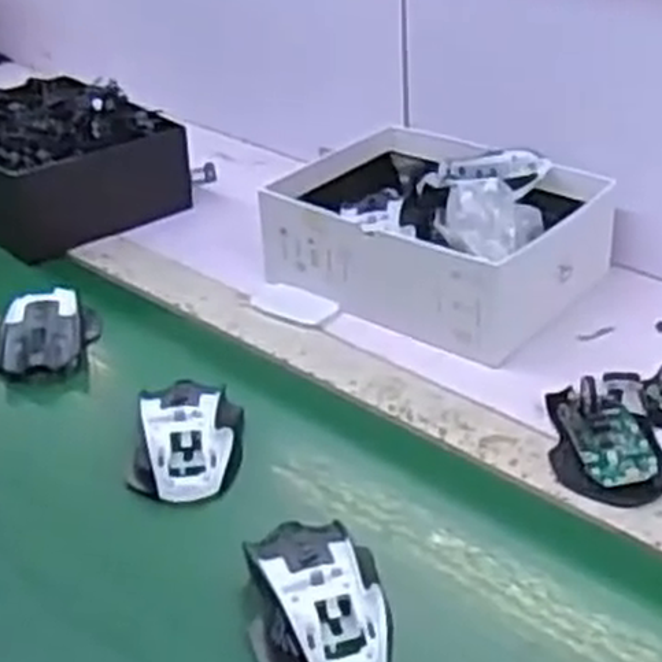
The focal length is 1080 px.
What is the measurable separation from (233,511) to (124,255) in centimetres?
38.3

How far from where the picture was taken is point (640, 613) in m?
0.590

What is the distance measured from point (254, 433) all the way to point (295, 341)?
0.121m

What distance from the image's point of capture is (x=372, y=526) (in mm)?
656

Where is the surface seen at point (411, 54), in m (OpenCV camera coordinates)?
(0.077, -0.263, 1.012)

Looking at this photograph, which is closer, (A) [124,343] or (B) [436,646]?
(B) [436,646]

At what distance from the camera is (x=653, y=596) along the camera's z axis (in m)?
0.601

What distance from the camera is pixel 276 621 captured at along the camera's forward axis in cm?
57.6

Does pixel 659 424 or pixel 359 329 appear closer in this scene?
pixel 659 424

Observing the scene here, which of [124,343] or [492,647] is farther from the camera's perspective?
[124,343]

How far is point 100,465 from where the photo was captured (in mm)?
732

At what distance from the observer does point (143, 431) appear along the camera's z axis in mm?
709

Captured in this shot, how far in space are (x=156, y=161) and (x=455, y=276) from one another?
37.1 cm

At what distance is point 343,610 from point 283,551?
0.050 m

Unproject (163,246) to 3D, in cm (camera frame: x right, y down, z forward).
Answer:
(-15.4, -7.9, 100.9)

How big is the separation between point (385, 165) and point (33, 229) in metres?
0.325

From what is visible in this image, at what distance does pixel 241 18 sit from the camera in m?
1.334

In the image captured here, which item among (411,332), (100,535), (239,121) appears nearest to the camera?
(100,535)

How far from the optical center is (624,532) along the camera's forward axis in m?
0.649

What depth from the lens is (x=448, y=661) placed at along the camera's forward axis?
1.892ft

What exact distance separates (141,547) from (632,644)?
0.288 metres

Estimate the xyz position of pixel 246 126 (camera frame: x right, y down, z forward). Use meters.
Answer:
(-0.108, -0.262, 1.381)

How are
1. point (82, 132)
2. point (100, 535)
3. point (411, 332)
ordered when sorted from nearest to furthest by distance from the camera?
point (100, 535), point (411, 332), point (82, 132)
